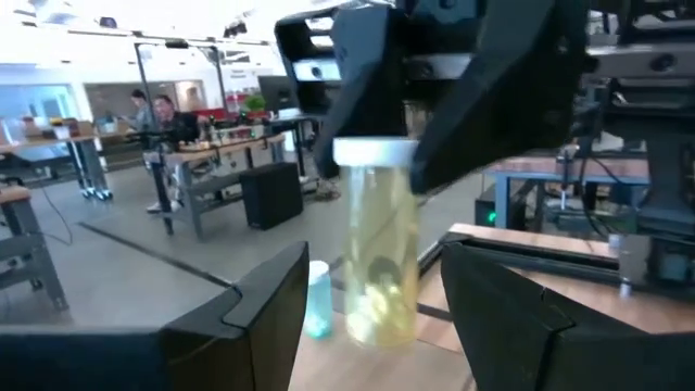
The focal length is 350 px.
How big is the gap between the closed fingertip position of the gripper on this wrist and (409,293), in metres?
0.014

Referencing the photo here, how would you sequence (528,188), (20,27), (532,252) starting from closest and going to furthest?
(532,252), (528,188), (20,27)

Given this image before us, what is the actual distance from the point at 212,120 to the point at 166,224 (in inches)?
48.03

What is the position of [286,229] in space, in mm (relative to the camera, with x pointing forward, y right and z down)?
(3452, -623, 306)

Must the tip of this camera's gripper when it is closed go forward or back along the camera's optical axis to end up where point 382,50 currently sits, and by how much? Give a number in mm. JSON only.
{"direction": "forward", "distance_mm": 26}

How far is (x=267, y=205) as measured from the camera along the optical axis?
11.390 feet

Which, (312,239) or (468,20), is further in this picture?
(312,239)

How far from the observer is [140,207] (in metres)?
4.436

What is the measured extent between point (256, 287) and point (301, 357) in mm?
238

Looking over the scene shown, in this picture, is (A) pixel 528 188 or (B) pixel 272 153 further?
(B) pixel 272 153

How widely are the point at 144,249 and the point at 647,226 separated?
3678mm

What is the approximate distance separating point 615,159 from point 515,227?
62.2cm

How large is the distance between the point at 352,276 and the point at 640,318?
588 mm

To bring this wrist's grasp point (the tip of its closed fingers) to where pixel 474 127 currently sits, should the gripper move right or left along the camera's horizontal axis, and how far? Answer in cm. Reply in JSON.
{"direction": "right", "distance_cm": 2.8}

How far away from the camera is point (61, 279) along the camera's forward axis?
2.801m

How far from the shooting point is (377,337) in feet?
0.359

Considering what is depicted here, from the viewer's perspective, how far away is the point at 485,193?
212.2cm

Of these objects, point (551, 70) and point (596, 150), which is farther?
point (596, 150)

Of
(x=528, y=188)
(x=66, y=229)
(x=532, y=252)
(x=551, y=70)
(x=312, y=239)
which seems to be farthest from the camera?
(x=66, y=229)

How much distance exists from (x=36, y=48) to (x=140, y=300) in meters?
4.036

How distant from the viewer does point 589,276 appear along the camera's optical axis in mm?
602

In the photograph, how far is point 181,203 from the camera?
144.54 inches

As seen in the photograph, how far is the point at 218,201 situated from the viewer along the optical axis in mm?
3637

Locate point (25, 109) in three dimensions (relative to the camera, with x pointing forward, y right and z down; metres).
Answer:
(4.352, -4.050, -1.116)

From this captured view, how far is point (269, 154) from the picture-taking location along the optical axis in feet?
14.623

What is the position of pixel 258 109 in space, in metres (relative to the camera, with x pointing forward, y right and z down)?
(4.099, -1.058, -1.042)

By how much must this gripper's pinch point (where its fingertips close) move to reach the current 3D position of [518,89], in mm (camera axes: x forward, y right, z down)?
(7, 46, -55)
